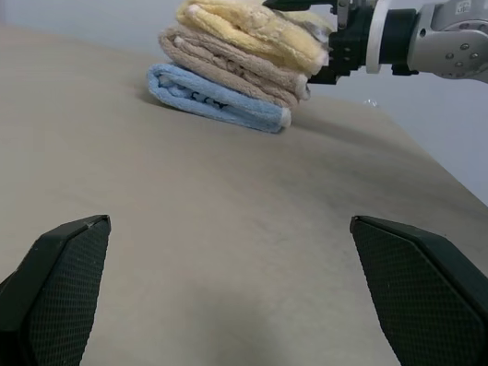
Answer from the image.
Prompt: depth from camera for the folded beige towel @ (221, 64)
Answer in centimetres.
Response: From the viewpoint of this photo, the folded beige towel @ (221, 64) is 34.2 centimetres away.

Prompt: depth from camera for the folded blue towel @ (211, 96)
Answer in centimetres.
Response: From the viewpoint of this photo, the folded blue towel @ (211, 96) is 35.8 centimetres away.

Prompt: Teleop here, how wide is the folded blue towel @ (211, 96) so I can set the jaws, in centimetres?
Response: To grasp the folded blue towel @ (211, 96), the gripper must open about 3.2 centimetres.

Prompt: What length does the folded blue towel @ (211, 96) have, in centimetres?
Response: Judging from the image, the folded blue towel @ (211, 96) is about 14.4 centimetres long.

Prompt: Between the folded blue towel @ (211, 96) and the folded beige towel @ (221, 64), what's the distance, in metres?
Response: The estimated distance from the folded beige towel @ (221, 64) to the folded blue towel @ (211, 96) is 0.032 metres.

